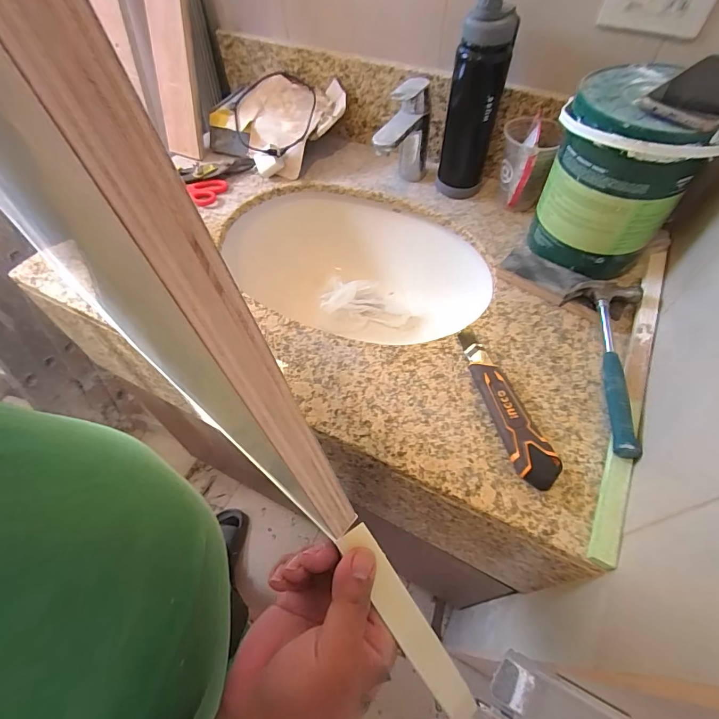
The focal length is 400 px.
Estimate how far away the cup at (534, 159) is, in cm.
66.1
